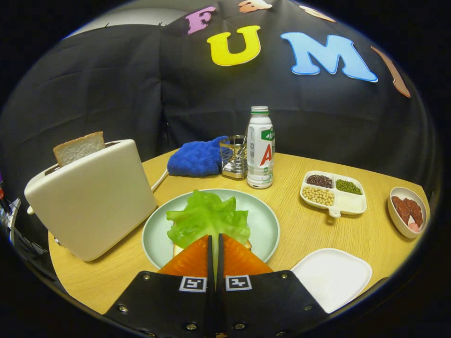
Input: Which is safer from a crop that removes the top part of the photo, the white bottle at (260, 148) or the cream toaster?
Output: The cream toaster.
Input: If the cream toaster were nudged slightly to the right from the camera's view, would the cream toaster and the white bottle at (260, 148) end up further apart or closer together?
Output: Closer together.
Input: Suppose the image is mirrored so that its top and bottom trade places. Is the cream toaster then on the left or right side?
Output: Left.
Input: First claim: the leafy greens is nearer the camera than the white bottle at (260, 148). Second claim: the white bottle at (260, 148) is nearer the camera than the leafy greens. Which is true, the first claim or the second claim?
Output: The first claim.
